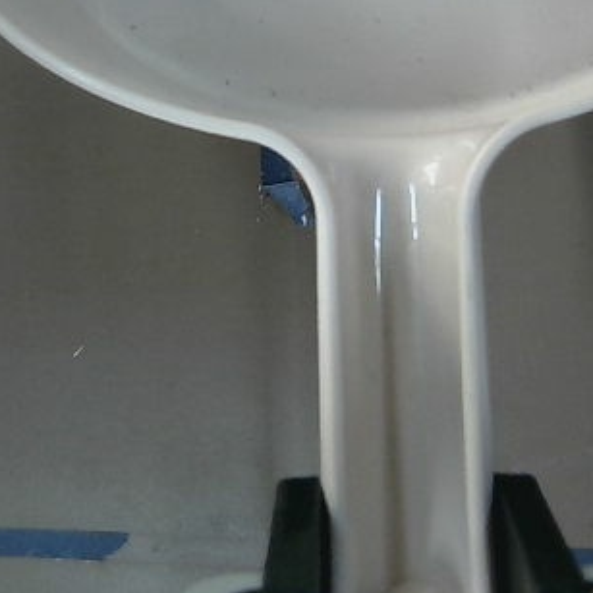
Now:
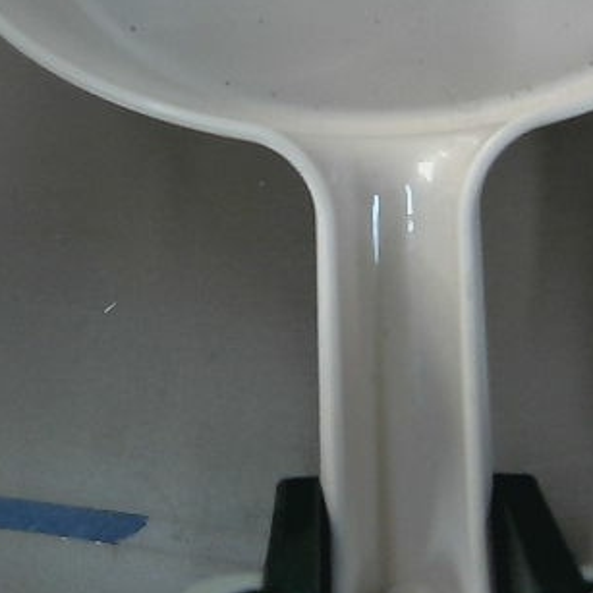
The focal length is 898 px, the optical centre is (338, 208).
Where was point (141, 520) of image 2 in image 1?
[125, 537]
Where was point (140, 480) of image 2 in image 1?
[120, 500]
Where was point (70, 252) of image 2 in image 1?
[41, 304]
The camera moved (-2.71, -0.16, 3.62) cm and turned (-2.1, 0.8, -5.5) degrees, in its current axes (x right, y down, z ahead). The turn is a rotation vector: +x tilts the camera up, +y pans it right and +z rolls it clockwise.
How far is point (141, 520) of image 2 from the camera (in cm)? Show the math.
Same point in image 1: (125, 537)
Lens distortion: small
With the camera's turn undone = (125, 537) rotated by (2.1, -0.8, 5.5) degrees = (86, 479)
Parallax in x = 86 − 141 = -55 px
Pixels from centre = 86 − 338 = -252 px
Depth = (focal length × move right − pixels from centre × move ahead) ÷ parallax = (898 × (-2.71) − (-252) × 3.62) ÷ (-55) = (-2433.58 − (-912.24)) ÷ (-55) = -1521.34 ÷ (-55) = 27.7 cm
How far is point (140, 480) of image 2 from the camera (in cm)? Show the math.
Same point in image 1: (120, 500)
Lens distortion: small
With the camera's turn undone = (120, 500) rotated by (2.1, -0.8, 5.5) degrees = (84, 443)
Parallax in x = 84 − 140 = -56 px
Pixels from centre = 84 − 338 = -254 px
Depth = (focal length × move right − pixels from centre × move ahead) ÷ parallax = (898 × (-2.71) − (-254) × 3.62) ÷ (-56) = (-2433.58 − (-919.48)) ÷ (-56) = -1514.1 ÷ (-56) = 27.0 cm
